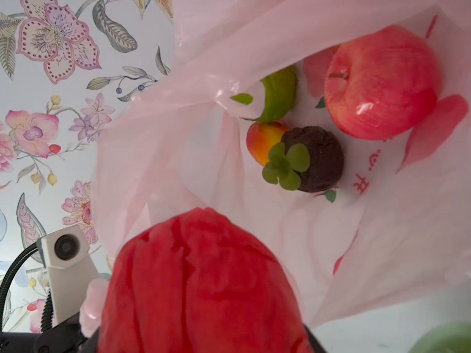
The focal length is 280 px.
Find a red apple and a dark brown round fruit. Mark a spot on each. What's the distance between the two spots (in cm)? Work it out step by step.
Red apple: at (384, 77), depth ≈ 14.8 cm
Dark brown round fruit: at (325, 170), depth ≈ 23.8 cm
Difference across the image ≈ 4.5 cm
Depth difference = 23.8 − 14.8 = 9.0 cm
Distance = √(difference across the image² + depth difference²) = √(4.5² + 9.0²) = 10.1 cm
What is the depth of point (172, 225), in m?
0.082
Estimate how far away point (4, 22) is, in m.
0.537
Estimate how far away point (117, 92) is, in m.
0.615
